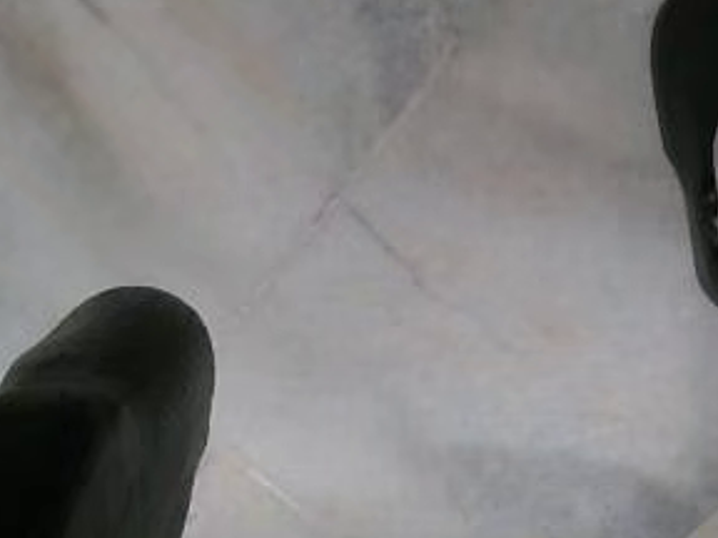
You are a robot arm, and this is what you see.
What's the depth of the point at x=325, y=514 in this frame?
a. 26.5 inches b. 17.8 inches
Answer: a.
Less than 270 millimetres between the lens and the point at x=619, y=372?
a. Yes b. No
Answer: b.
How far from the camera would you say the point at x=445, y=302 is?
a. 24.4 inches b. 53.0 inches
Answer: a.
